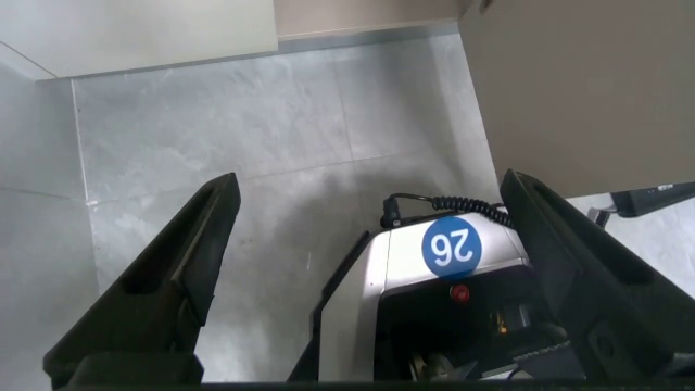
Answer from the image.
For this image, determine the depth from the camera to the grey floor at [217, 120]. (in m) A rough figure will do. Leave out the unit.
0.76
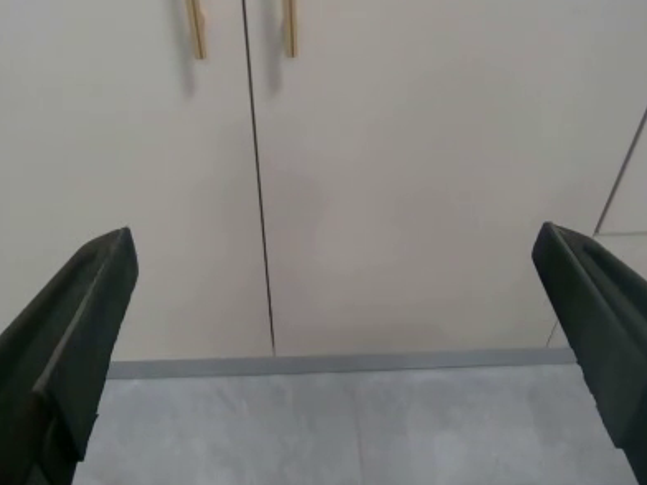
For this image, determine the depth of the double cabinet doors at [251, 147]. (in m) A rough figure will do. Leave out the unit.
0.56
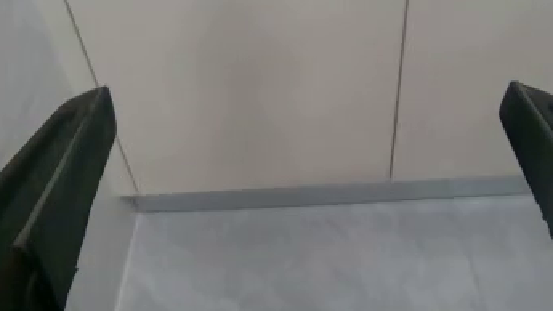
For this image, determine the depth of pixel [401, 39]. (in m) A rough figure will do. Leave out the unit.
0.64
